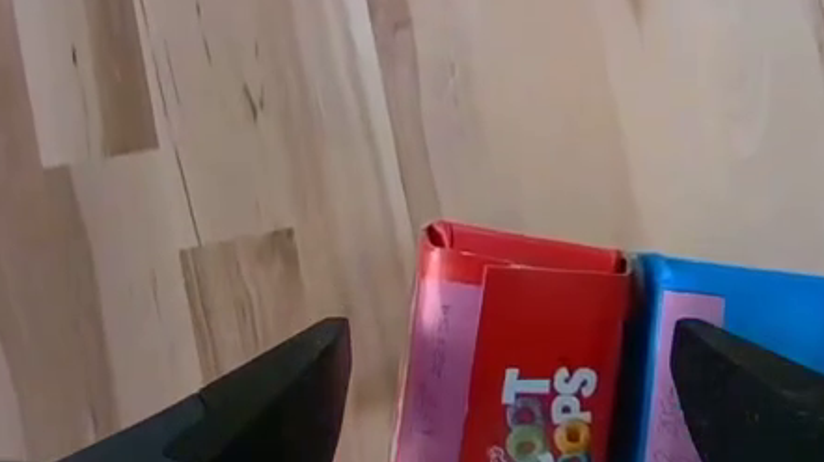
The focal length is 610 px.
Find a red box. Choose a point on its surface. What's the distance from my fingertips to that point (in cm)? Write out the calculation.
Where the fingertips would meet: at (520, 349), depth: about 11.0 cm
Red box: at (521, 297), depth: about 11.2 cm
Ahead = object depth - fingertip depth = 11.2 - 11.0 = 0.2 cm
Right of the fingertips: about 0.0 cm
Down from the fingertips: about -0.9 cm
Straight-line distance = sqrt(ahead^2 + right^2 + down^2) = sqrt(0.2^2 + 0.0^2 + (-0.9)^2) = 0.9 cm
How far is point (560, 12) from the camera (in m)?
0.243
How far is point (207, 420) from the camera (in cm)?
6.7
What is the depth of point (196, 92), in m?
0.233
